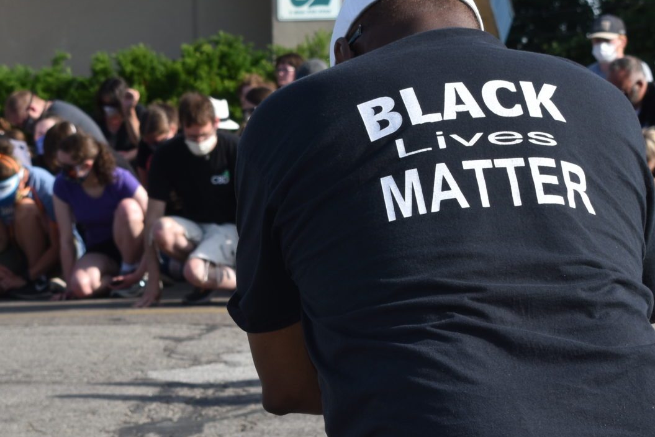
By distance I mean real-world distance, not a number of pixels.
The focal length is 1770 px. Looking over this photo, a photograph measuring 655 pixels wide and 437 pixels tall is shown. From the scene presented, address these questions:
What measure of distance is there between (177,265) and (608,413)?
11.8 meters

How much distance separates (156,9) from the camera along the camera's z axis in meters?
21.8

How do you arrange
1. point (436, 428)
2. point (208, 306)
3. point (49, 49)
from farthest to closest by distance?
point (49, 49), point (208, 306), point (436, 428)

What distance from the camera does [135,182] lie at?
13.9 meters

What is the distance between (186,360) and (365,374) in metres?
7.50

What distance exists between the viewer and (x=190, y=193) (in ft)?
42.1

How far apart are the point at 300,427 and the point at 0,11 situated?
15.1 metres

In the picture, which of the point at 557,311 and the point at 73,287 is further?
the point at 73,287

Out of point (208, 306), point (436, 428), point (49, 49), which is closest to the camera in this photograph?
point (436, 428)

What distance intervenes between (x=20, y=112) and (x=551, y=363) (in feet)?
46.1

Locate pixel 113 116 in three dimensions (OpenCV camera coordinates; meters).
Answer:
(-1.97, -0.94, 16.27)

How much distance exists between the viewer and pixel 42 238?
46.2 feet

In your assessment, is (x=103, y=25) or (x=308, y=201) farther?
(x=103, y=25)

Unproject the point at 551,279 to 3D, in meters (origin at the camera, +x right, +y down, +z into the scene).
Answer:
(0.30, 0.08, 2.42)

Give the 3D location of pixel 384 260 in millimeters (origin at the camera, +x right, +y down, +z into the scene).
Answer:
(78, 57, 2429)

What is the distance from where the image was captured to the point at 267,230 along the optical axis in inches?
102

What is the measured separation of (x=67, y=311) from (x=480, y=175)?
1042 centimetres

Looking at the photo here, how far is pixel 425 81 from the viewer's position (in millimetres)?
2509

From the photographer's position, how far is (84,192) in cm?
1364

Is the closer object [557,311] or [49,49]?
[557,311]

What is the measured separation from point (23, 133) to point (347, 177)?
1394 cm

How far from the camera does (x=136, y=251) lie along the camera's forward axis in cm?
1382

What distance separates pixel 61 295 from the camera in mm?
13983
